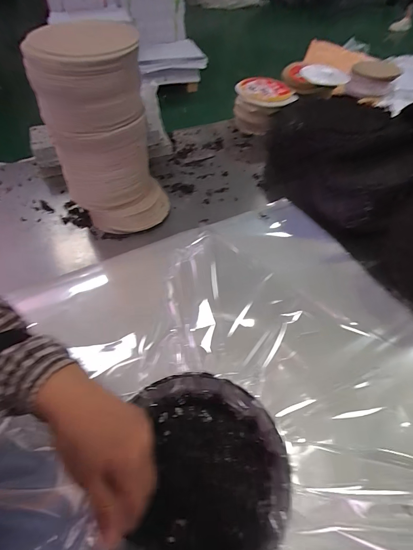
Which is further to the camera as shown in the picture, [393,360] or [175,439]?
[393,360]

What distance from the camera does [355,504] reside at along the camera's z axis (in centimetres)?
27.3

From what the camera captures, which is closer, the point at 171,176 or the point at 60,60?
the point at 60,60

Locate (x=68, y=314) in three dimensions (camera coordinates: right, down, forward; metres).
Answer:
(-0.228, 0.066, 0.511)

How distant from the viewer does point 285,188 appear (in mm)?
723

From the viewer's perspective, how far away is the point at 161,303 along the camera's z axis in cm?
46.1

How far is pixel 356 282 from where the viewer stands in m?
0.568

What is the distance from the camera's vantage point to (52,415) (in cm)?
26.3

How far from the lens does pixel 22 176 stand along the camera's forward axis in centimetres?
75.8

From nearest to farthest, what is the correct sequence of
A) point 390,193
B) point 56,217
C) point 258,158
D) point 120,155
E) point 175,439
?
point 175,439 → point 120,155 → point 390,193 → point 56,217 → point 258,158

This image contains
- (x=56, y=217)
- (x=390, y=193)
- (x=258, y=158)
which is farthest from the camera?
(x=258, y=158)

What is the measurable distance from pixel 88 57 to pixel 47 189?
404 mm

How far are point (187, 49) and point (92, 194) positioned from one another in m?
2.123

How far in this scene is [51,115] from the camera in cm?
45.7

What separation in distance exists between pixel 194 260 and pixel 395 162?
0.462 metres

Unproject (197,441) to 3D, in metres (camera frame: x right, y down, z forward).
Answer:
(-0.012, 0.208, 0.385)

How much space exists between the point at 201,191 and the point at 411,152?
43.3cm

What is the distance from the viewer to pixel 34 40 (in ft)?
1.402

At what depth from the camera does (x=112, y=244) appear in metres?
0.637

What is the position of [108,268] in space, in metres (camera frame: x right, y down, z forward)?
(-0.182, -0.012, 0.576)

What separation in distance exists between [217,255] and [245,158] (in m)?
0.510

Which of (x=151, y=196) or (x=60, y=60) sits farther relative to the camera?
(x=151, y=196)
